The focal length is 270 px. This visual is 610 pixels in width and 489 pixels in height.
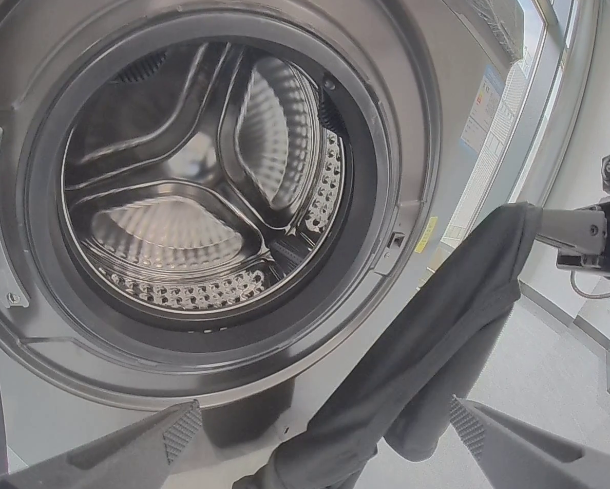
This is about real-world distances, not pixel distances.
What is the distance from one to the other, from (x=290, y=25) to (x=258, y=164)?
363 millimetres

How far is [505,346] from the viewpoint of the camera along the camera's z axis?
3.457 feet

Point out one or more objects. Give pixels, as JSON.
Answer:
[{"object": "hanging garment", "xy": [403, 369]}]

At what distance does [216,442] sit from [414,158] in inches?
19.35

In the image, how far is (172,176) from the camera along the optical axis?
431 millimetres

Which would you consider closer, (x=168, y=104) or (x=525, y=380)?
(x=168, y=104)

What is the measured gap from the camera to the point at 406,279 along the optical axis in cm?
37.7

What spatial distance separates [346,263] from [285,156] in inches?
12.24

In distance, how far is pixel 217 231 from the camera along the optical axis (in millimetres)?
529

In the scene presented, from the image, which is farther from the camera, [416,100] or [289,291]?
[289,291]

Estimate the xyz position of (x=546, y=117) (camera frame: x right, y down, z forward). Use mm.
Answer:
(1696, -958, 1391)

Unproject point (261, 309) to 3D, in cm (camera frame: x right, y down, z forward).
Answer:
(-6.0, 8.7, 35.2)

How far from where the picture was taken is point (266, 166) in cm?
52.6

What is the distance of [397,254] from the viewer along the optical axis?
340 mm

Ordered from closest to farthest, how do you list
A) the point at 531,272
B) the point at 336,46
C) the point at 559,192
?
the point at 336,46
the point at 559,192
the point at 531,272

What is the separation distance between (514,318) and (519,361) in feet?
1.81

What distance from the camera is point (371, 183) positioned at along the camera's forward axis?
10.87 inches

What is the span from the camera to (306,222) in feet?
1.92
